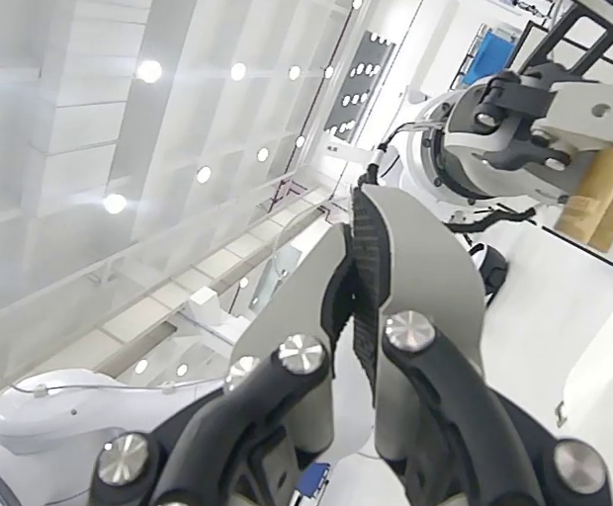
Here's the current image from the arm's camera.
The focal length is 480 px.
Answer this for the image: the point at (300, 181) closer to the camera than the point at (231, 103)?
no
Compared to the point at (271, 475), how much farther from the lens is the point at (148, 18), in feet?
about 12.5 ft
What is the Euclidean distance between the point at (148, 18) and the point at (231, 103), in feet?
about 5.5 ft
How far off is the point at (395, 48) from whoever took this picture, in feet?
about 21.7 ft
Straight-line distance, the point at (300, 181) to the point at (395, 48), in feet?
about 7.9 ft
